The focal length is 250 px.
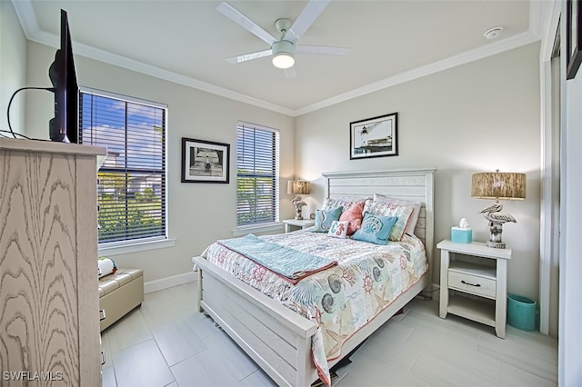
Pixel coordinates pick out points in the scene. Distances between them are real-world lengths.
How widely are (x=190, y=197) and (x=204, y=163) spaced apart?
525 millimetres

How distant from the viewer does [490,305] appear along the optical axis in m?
2.58

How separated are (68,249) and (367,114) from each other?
12.3 ft

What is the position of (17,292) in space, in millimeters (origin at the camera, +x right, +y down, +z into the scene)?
(-691, 252, 637)

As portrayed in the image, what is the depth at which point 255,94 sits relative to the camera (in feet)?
13.0

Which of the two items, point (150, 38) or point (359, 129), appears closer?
point (150, 38)

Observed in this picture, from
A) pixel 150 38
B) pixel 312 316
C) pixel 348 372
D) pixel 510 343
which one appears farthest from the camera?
pixel 150 38

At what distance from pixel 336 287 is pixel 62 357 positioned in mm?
1376

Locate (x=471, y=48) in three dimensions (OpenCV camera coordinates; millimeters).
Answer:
(1914, -1538, 2674)

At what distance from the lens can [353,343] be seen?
1.78m

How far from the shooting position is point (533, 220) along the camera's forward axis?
7.95 ft

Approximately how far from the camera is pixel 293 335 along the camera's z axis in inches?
59.3

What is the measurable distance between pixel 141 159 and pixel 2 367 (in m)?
2.88

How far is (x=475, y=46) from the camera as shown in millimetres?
2639

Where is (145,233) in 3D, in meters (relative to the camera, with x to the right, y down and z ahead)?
(-1.82, 0.50, 3.14)

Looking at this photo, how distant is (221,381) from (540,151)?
3.35m

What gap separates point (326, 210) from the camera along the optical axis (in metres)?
3.52

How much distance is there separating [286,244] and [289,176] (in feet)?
7.62

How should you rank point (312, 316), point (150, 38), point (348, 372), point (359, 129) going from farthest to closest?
point (359, 129) > point (150, 38) > point (348, 372) > point (312, 316)

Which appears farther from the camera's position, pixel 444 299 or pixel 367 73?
pixel 367 73

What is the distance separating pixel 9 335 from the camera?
63 cm

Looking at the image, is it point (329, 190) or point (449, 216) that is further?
point (329, 190)

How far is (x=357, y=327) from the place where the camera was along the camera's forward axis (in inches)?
69.7
